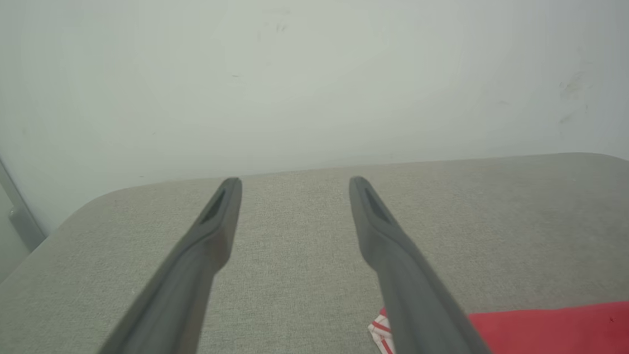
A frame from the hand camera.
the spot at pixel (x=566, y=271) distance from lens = 29.9cm
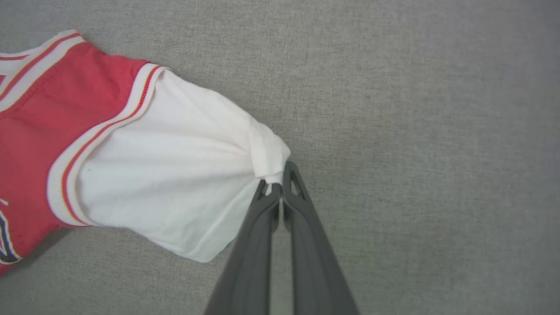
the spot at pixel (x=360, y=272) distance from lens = 13.7cm
